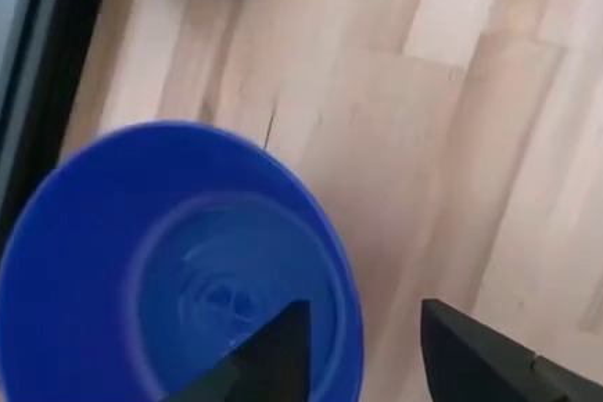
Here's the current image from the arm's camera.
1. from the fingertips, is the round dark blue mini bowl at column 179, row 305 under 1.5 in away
No.
